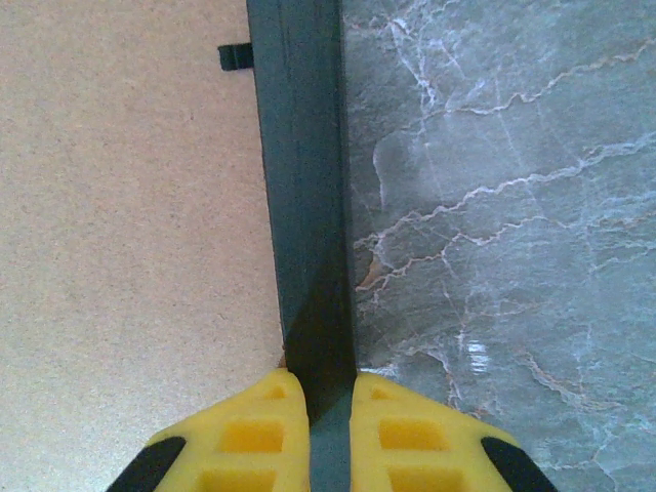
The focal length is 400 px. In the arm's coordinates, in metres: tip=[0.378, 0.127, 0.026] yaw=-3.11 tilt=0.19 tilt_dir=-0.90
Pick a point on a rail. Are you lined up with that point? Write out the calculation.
Rail: at (302, 154)
Spot straight below the gripper: (333, 393)
Error right in the image: about -0.005 m
Error up in the image: about 0.055 m
Image right, in the arm's axes = (cos(yaw), sin(yaw)) = (cos(-3.11), sin(-3.11)) = (-1.000, -0.032)
Image up, in the arm's axes = (-sin(yaw), cos(yaw)) = (0.032, -1.000)
Move = error right * image right + error up * image up = -0.005 * (-1.000, -0.032) + 0.055 * (0.032, -1.000) = (0.007, -0.055) m
New position = tip + move = (0.378, 0.127) + (0.007, -0.055) = (0.385, 0.072) m
Length of the move = sqrt(0.007^2 + (-0.055)^2) = 0.055 m
Lined up (within 0.02 m)? 0.055 >= 0.02, so no
